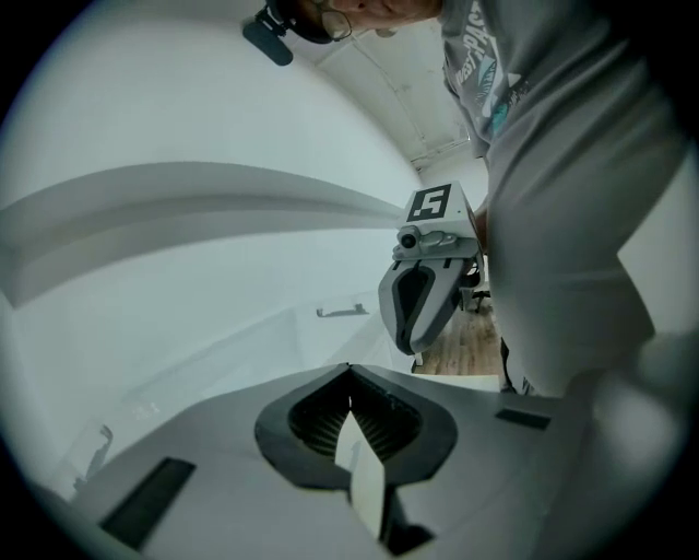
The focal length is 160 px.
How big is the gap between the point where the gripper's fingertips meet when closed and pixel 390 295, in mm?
87

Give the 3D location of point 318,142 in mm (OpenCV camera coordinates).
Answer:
(-146, -636, 622)

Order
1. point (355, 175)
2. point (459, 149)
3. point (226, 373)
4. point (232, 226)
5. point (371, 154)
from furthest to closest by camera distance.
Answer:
point (459, 149)
point (371, 154)
point (355, 175)
point (232, 226)
point (226, 373)

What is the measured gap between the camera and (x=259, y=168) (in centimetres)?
39.5

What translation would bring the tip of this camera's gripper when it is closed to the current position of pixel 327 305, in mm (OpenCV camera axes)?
(-80, 25, 399)

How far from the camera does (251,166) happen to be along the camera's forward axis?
37.1cm

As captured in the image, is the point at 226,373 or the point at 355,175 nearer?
the point at 226,373

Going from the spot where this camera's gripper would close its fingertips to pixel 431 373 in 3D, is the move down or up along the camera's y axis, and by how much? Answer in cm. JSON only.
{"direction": "down", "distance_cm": 74.1}

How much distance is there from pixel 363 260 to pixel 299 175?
0.614 meters

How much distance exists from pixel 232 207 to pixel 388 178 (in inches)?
52.87

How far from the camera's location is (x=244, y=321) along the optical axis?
444 millimetres

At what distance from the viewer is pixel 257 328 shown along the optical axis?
1.546 ft

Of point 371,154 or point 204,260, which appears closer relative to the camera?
point 204,260

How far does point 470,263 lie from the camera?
148mm

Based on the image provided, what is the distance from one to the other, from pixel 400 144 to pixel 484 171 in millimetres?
2184

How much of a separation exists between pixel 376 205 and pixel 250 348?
3.733 ft

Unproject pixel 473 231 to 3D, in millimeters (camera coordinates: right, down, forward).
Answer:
(125, -50, 141)

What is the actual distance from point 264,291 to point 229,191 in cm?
35.8

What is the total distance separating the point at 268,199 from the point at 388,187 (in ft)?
3.446

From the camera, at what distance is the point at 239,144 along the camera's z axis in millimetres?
338

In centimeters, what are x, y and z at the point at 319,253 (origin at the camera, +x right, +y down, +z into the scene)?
(-14.0, -12.6, 73.9)

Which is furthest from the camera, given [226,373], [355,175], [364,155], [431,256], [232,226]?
[364,155]

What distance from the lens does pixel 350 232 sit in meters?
0.955

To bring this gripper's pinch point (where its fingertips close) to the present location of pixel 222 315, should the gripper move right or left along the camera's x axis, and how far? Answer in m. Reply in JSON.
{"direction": "left", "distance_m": 0.373}

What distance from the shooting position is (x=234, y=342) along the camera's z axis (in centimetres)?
40.7

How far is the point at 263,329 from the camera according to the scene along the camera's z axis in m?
0.487
